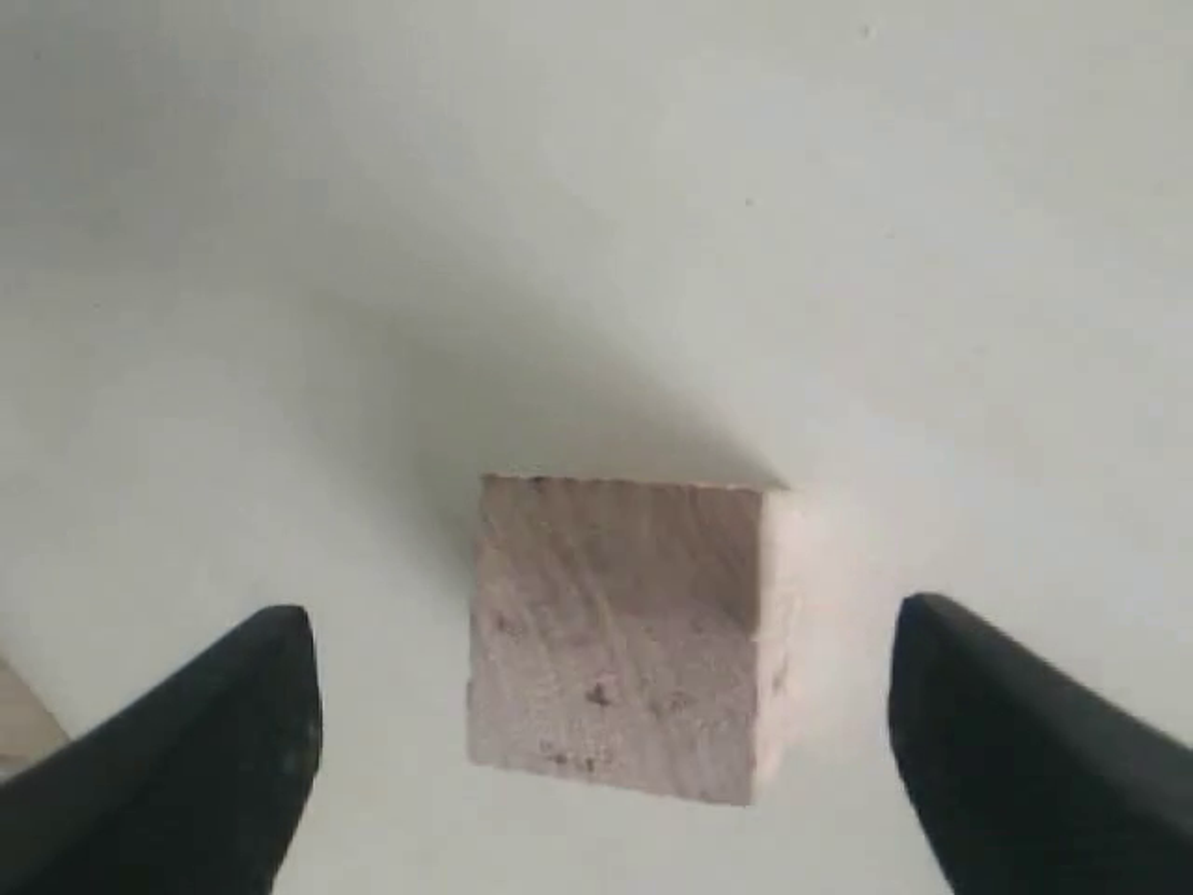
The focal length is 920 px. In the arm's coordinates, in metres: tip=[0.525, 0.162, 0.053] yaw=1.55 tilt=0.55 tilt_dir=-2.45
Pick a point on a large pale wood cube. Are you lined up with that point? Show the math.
Large pale wood cube: pixel (636, 605)
Spot straight below the gripper: (666, 633)
Offset right in the picture ~ -0.005 m
Offset up in the picture ~ 0.004 m
Picture right, in the arm's axes = (cos(yaw), sin(yaw)) = (cos(1.55), sin(1.55)) = (0.021, 1.000)
Picture up, in the arm's axes = (-sin(yaw), cos(yaw)) = (-1.000, 0.021)
Move = offset right * picture right + offset up * picture up = -0.005 * (0.021, 1.000) + 0.004 * (-1.000, 0.021) = (-0.004, -0.005) m
Goal = tip + move = (0.525, 0.162) + (-0.004, -0.005) = (0.521, 0.157) m
Length of the move = sqrt((-0.004)**2 + (-0.005)**2) = 0.006 m
Lined up (within 0.02 m)? 0.006 < 0.02, so yes
